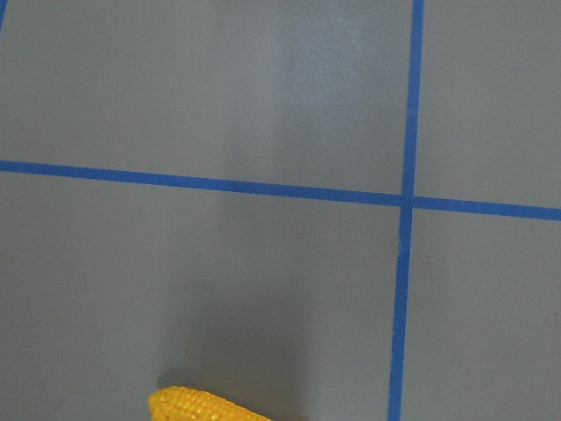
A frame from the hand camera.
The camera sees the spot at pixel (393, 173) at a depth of 34.1 centimeters.
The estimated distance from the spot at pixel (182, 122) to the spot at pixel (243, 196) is 8.7 centimeters.
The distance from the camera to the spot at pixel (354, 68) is 35.5 centimeters.
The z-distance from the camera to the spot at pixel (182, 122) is 35.9 centimeters.
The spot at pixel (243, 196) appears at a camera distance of 34.8 centimeters.
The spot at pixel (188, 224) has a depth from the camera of 34.8 centimeters.
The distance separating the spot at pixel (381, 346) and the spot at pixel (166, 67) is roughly 30.5 centimeters.
